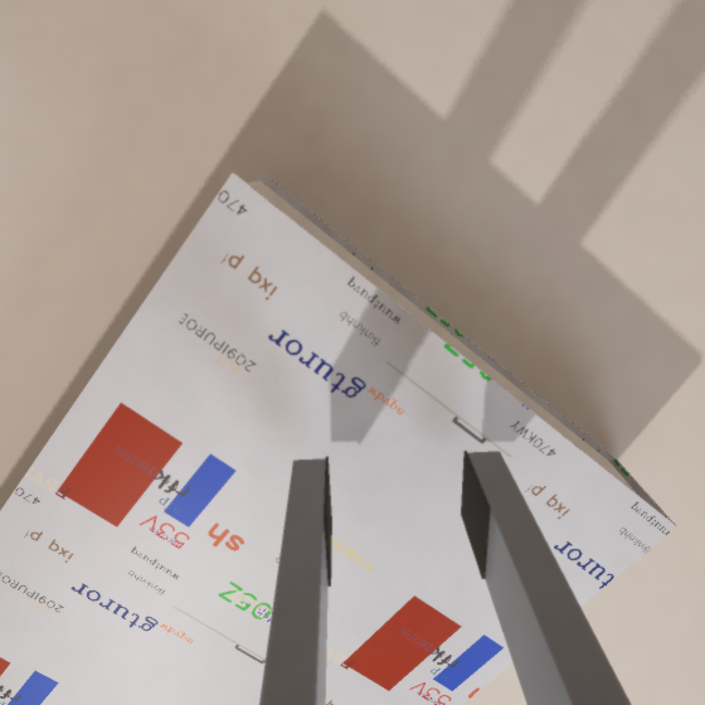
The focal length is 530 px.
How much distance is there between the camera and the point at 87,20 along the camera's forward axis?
131 mm

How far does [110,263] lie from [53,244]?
0.052ft

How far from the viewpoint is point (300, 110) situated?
137 millimetres

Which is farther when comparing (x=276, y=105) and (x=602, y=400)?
(x=602, y=400)

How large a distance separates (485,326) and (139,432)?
9.8 centimetres

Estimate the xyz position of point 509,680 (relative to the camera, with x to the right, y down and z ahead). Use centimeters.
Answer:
(6.0, 12.5, 20.2)

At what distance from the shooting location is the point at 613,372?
161mm

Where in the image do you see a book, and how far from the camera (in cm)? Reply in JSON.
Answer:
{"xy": [207, 470], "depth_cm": 13.3}

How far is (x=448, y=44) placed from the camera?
5.20 inches

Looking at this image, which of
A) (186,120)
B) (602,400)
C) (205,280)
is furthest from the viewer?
(602,400)

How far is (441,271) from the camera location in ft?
0.495

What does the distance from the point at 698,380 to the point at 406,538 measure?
0.102 metres

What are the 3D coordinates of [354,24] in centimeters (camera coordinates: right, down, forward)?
(0.0, -8.1, 13.1)

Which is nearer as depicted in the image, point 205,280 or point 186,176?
point 205,280

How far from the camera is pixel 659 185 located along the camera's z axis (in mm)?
143

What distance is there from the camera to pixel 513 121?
13.8 centimetres

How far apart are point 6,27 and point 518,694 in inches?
10.59

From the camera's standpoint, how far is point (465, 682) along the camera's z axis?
156 mm
